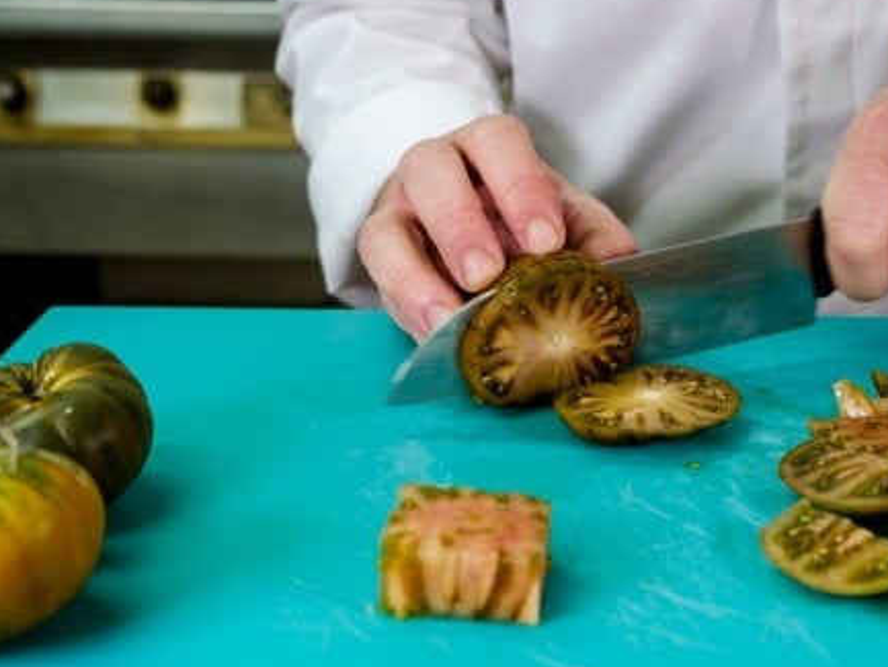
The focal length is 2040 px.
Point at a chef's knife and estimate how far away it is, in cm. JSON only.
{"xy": [671, 302], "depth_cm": 89.5}
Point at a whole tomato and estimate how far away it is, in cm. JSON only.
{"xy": [54, 411], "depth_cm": 74.6}
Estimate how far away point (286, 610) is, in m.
0.723
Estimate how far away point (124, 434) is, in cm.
76.4
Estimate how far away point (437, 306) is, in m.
0.868
